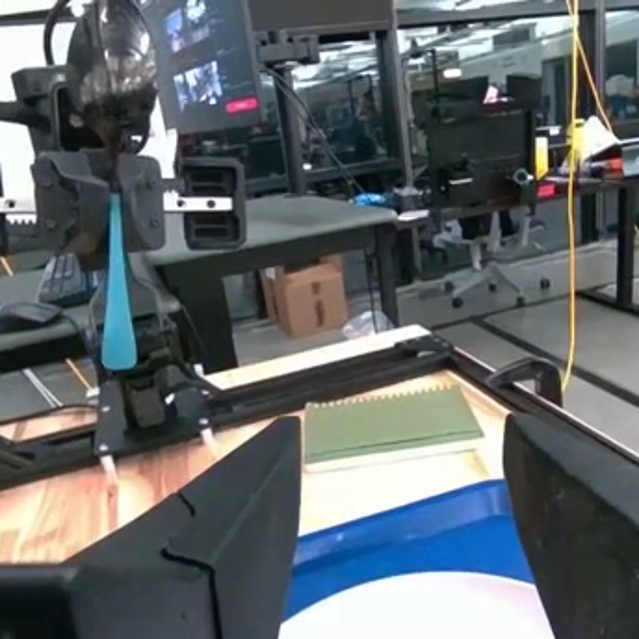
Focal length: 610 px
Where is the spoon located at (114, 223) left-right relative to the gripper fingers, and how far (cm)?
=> left 15.9 cm
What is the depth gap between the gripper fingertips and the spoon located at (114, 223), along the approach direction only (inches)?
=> about 10.9 in
